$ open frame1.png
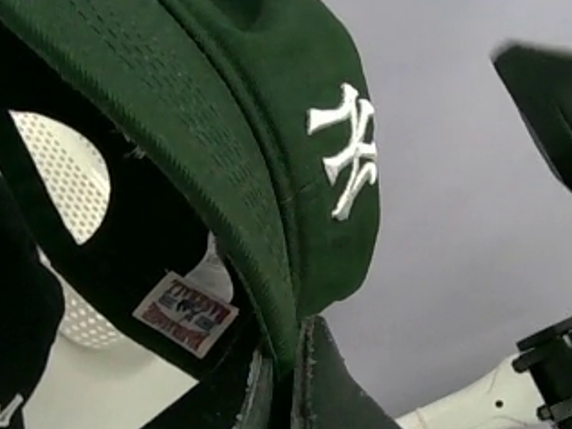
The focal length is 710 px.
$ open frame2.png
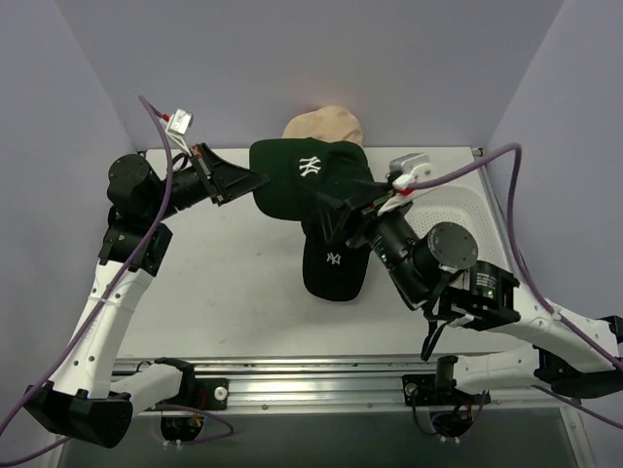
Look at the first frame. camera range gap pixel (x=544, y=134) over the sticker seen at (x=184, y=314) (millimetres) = 152
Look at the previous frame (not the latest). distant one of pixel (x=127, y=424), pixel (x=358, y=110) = pixel (x=127, y=424)
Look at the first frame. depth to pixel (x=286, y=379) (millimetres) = 105
